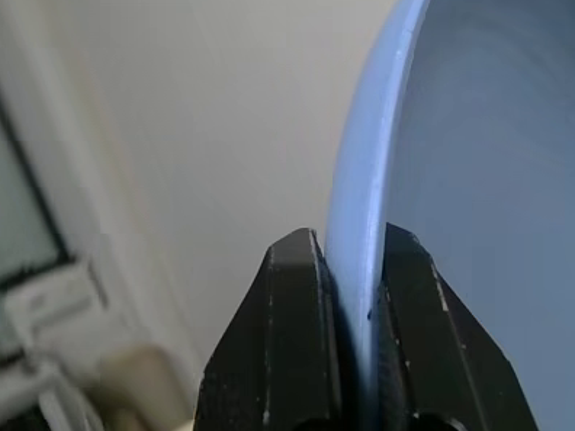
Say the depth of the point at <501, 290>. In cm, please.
Roughly 15.0 cm.
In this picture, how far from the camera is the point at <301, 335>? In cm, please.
I'd estimate 6.6 cm.
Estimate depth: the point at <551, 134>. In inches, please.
The point at <551, 134> sits about 6.8 in away.
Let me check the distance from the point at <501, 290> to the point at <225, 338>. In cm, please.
Estimated: 10.4 cm.
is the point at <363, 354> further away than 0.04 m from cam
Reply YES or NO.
YES
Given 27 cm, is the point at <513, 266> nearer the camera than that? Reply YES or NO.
YES
